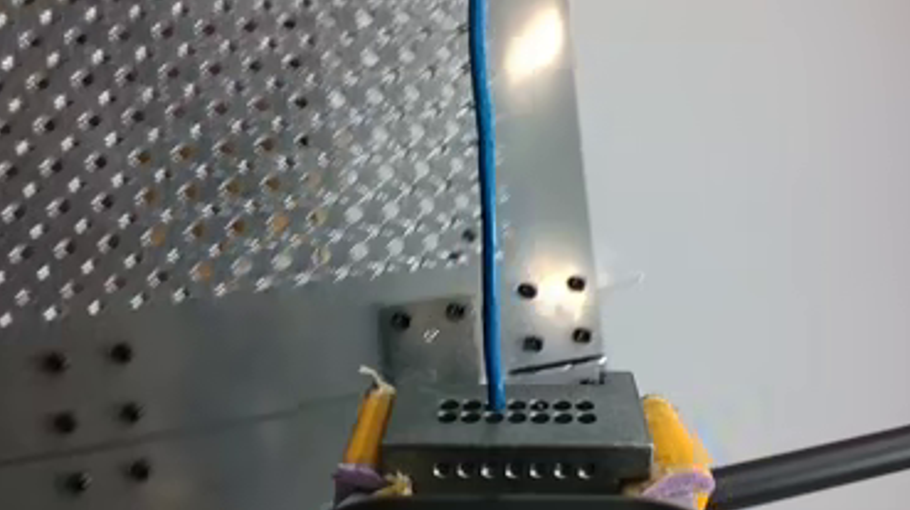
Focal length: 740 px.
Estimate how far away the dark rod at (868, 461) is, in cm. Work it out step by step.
Physical span ~ 2.7 cm
Opposite edges: (863, 436), (872, 477)
Span in pixels = sqrt((872 - 863)**2 + (477 - 436)**2) = 42 px
Distance from the camera = focal length * physical span / span in pixels = 740 * 2.7 / 42 = 47.6 cm
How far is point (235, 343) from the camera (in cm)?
38.6
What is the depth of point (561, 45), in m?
0.42
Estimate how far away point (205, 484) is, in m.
0.39
